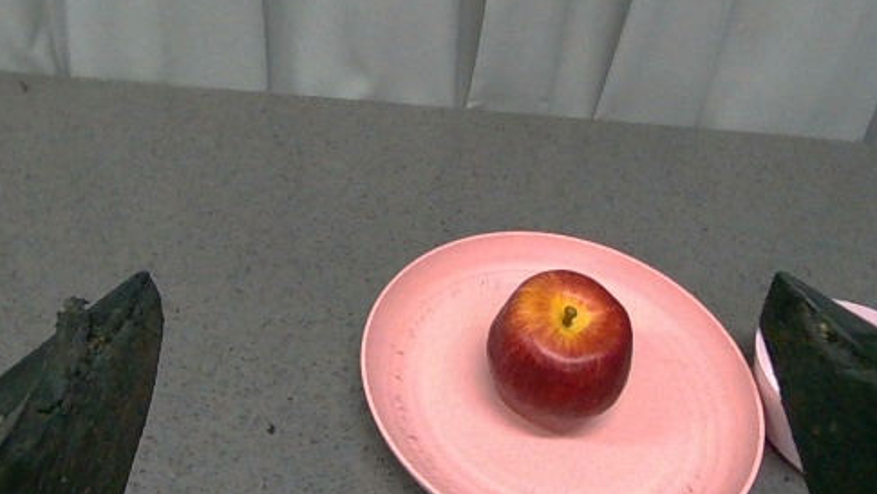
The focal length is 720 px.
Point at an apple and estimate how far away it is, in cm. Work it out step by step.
Pixel: (559, 348)
Edges: (519, 414), (603, 288)
Span in the image = √((603 − 519)² + (414 − 288)²) = 151 px
Actual span ≈ 8.3 cm
Depth = focal length × actual span ÷ span in the image = 720 × 8.3 ÷ 151 = 39.6 cm
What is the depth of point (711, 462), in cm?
39.0
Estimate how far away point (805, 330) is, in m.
0.089
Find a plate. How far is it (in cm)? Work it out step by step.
Pixel: (655, 471)
Edges: (365, 324), (756, 467)
Span in the image = √((756 − 365)² + (467 − 324)²) = 416 px
Actual span ≈ 22.4 cm
Depth = focal length × actual span ÷ span in the image = 720 × 22.4 ÷ 416 = 38.8 cm
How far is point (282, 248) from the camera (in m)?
0.537
